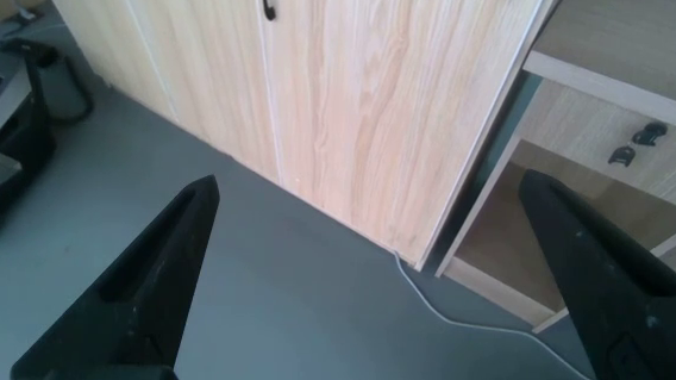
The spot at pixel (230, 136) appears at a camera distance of 110 centimeters.
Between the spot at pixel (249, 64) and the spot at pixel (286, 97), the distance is 10 centimeters.
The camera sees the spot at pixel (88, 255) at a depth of 112 centimeters.
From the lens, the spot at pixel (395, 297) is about 108 centimeters away.
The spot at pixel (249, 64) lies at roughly 84 centimeters from the camera.
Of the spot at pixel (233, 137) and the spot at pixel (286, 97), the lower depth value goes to the spot at pixel (286, 97).
